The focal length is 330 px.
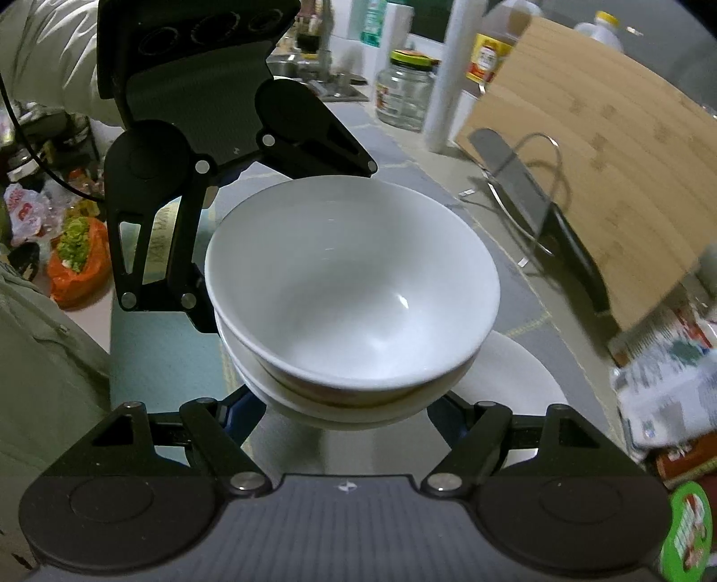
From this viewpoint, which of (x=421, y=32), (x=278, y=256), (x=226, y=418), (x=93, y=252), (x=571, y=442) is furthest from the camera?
(x=93, y=252)

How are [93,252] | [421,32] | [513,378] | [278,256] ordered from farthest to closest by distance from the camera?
1. [93,252]
2. [421,32]
3. [513,378]
4. [278,256]

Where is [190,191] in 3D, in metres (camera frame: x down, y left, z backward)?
(-0.050, 0.068, -0.128)

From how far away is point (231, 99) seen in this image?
0.135 metres

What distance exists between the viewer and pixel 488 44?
38.7cm

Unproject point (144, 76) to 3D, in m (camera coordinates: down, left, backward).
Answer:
(-0.099, 0.087, -0.098)

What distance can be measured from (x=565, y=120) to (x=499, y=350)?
0.287m

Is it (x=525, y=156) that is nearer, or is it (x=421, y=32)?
(x=525, y=156)

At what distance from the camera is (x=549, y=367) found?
27.2 cm

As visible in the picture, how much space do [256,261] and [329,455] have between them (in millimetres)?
144

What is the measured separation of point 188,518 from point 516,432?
87 millimetres

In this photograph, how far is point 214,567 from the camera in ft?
0.103

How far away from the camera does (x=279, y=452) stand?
0.203 meters

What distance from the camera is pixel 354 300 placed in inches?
5.75

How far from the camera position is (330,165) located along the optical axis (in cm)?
17.8

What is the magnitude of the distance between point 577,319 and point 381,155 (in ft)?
1.176

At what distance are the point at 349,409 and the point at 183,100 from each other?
150 millimetres

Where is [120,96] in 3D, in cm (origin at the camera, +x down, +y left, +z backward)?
(-9.2, 9.9, -10.0)

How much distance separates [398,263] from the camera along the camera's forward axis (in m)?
0.147

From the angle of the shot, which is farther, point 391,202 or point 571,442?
point 391,202

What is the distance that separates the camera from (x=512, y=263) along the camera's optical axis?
35.6 cm

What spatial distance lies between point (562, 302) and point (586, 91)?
10.19 inches

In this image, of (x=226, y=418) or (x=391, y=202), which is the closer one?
(x=226, y=418)
